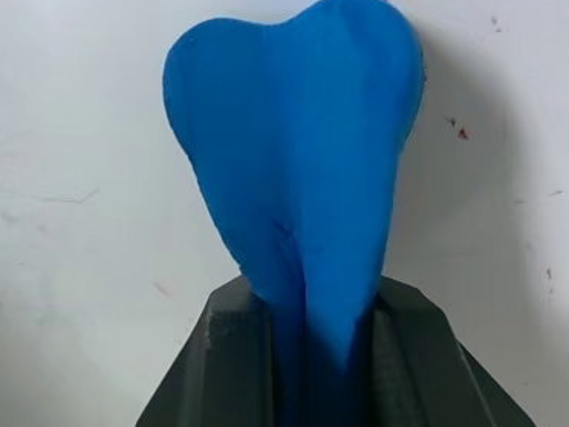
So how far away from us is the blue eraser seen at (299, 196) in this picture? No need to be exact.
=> 0.08 m.
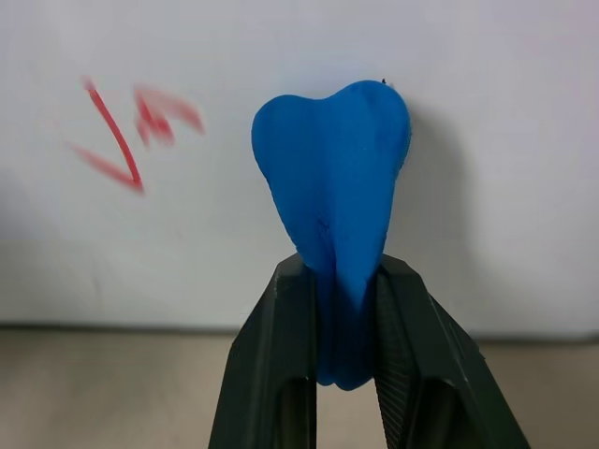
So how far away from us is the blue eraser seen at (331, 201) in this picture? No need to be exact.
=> 0.09 m.
